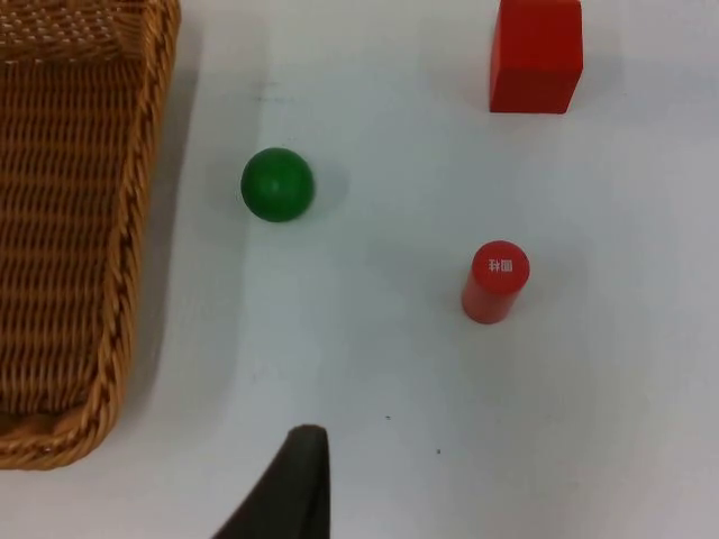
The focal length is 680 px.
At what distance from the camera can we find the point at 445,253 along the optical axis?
1.354 feet

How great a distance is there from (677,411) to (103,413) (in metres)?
0.298

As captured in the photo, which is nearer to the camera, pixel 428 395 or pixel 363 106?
pixel 428 395

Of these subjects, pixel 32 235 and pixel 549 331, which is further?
pixel 32 235

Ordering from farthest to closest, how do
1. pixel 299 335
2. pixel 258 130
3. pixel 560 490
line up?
pixel 258 130
pixel 299 335
pixel 560 490

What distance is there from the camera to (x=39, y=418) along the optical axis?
0.373m

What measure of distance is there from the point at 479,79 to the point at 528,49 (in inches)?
2.22

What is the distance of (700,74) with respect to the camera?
0.443 metres

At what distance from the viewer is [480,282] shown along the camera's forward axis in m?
0.345

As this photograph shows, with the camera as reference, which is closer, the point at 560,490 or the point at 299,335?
the point at 560,490

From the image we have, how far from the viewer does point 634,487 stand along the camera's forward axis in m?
0.361

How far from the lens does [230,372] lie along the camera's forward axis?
39.7 centimetres

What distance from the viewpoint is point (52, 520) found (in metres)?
0.376

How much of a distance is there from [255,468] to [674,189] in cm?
29.7

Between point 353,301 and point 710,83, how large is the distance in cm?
26.8

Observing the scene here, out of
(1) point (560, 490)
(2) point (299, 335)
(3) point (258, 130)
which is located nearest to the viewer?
(1) point (560, 490)

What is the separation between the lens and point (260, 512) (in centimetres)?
8.6

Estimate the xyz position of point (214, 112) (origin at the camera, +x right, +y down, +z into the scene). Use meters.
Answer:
(-0.096, -0.118, 0.458)

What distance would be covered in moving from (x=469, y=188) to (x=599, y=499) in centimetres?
19.4

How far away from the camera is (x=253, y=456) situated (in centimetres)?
38.0

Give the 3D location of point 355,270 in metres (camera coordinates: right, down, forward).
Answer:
(-0.002, -0.012, 0.413)

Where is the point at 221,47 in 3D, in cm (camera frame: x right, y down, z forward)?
(-9.4, -16.7, 47.6)

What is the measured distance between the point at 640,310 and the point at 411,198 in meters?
0.149
